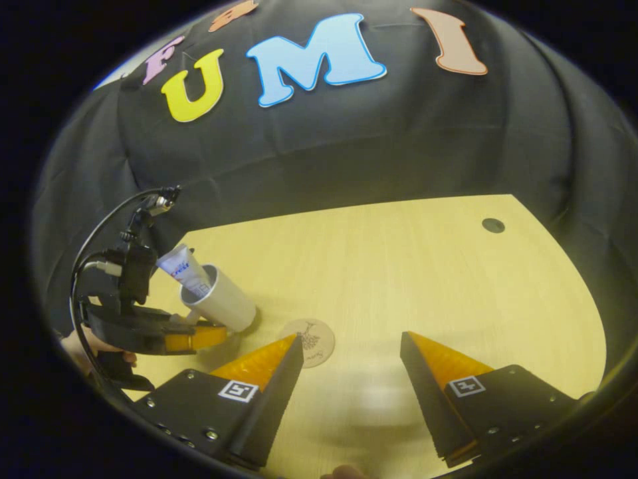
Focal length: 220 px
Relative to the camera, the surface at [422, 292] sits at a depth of 298 mm.
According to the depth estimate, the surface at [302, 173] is 586 mm from the camera.
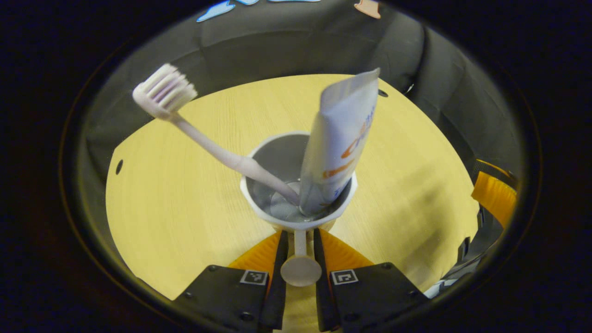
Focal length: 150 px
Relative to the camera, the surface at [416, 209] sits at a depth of 177 mm.
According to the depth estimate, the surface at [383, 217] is 171 mm from the camera.
